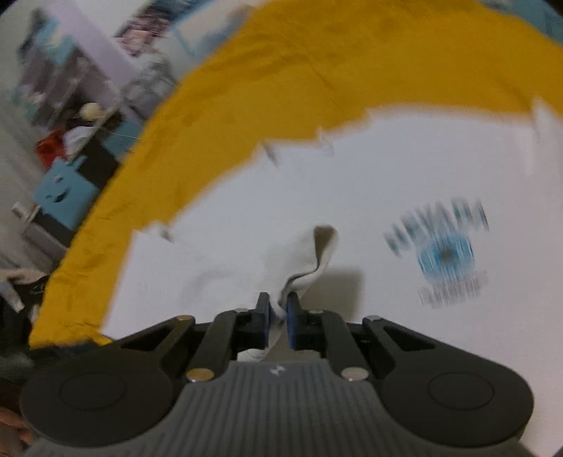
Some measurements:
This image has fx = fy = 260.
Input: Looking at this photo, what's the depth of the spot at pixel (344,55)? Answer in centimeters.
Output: About 52.2 centimeters.
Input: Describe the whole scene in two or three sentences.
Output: A black gripper is pinching a fold of a white garment with a blue print on it. The garment is spread out on a mustard-yellow cloth that looks like a bed cover. Blurry clutter is visible in the background at the upper left.
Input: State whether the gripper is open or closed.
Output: The gripper is closed on a fold of white fabric.
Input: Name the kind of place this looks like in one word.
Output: Bedroom
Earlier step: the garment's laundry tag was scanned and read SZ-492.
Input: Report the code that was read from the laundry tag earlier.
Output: The laundry tag read SZ-492.
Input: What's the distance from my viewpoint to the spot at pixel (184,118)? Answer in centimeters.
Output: About 80.1 centimeters.
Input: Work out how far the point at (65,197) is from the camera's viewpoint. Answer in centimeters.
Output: About 138.5 centimeters.
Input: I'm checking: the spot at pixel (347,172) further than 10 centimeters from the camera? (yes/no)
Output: Yes.
